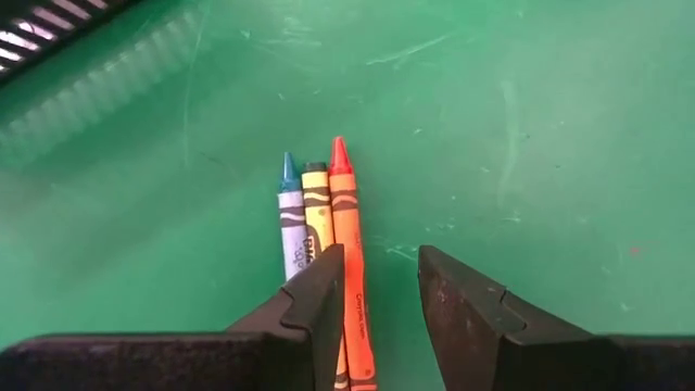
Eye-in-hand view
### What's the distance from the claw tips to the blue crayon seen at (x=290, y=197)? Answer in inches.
about 1.4 in

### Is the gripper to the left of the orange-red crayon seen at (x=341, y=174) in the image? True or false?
false

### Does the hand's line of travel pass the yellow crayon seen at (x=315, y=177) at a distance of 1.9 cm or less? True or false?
false

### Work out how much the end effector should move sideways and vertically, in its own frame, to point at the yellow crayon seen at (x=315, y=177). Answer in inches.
0.8 in left / 0.9 in up

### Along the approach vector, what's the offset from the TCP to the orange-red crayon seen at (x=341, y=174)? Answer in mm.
about 14 mm

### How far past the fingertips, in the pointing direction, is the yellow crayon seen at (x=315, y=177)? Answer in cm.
about 1.3 cm

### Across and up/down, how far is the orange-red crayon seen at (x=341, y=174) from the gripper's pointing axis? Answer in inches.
0.5 in left / 0.9 in up

